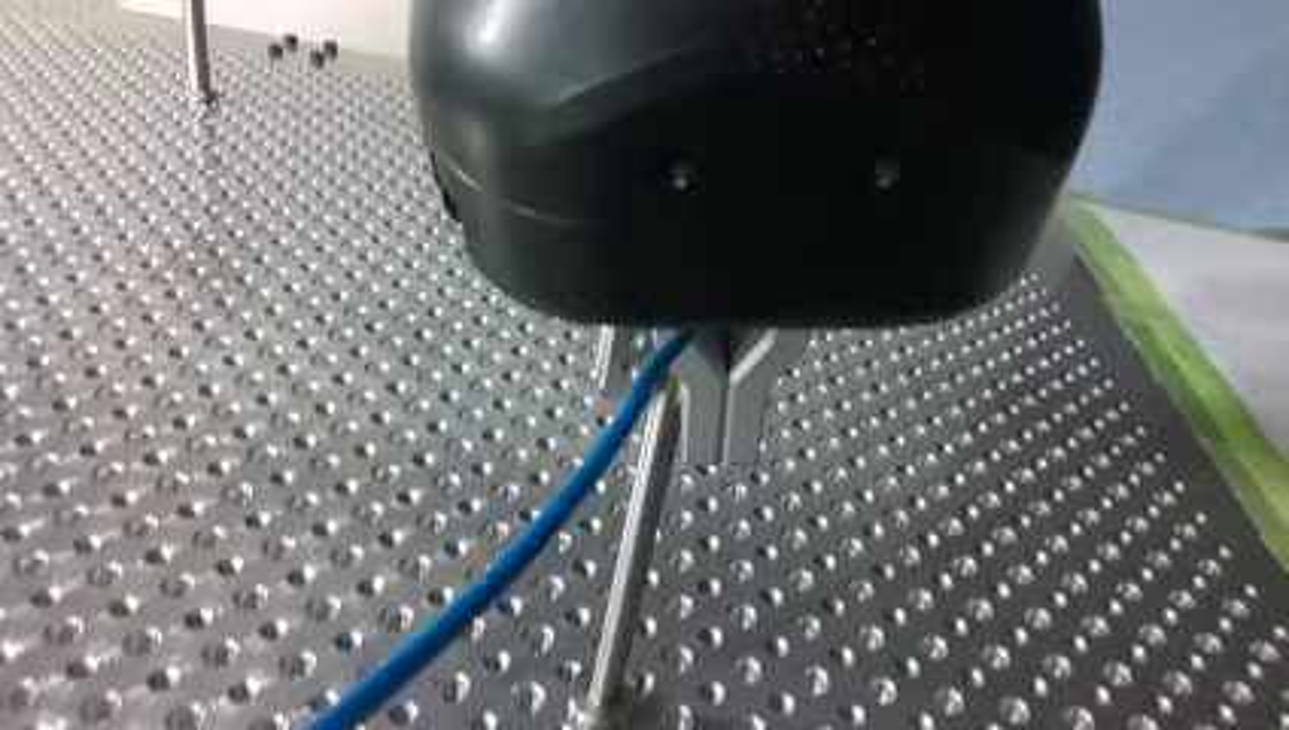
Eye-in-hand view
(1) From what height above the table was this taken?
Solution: around 20.6 cm
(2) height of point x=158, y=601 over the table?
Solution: around 0.0 cm
